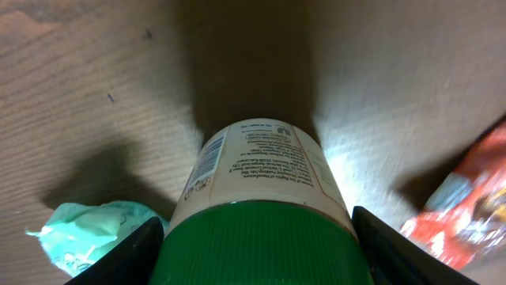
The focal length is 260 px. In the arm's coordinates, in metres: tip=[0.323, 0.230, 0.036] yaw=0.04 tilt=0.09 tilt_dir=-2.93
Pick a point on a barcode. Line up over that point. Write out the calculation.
Barcode: at (208, 161)
Spot straight below the gripper: (259, 168)
Offset right in the image ≈ -0.017 m
Offset up in the image ≈ 0.025 m
Image right, in the arm's axes = (cos(yaw), sin(yaw)) = (cos(0.04), sin(0.04)) = (0.999, 0.040)
Image up, in the arm's axes = (-sin(yaw), cos(yaw)) = (-0.040, 0.999)
Move = offset right · image right + offset up · image up = -0.017 · (0.999, 0.040) + 0.025 · (-0.040, 0.999) = (-0.018, 0.024) m
New position = tip + move = (0.323, 0.230) + (-0.018, 0.024) = (0.305, 0.254) m
Length of the move = √((-0.018)² + 0.024²) = 0.030 m
Lined up before the move (within 0.02 m)? 0.030 ≥ 0.02, so no
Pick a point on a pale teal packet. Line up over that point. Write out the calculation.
Pale teal packet: at (83, 230)
Spot straight below the gripper: (259, 168)
Offset right in the image ≈ -0.078 m
Offset up in the image ≈ -0.016 m
Image right, in the arm's axes = (cos(yaw), sin(yaw)) = (cos(0.04), sin(0.04)) = (0.999, 0.040)
Image up, in the arm's axes = (-sin(yaw), cos(yaw)) = (-0.040, 0.999)
Move = offset right · image right + offset up · image up = -0.078 · (0.999, 0.040) + (-0.016) · (-0.040, 0.999) = (-0.077, -0.019) m
New position = tip + move = (0.323, 0.230) + (-0.077, -0.019) = (0.246, 0.211) m
Length of the move = √((-0.077)² + (-0.019)²) = 0.079 m
Lined up before the move (within 0.02 m)? 0.079 ≥ 0.02, so no
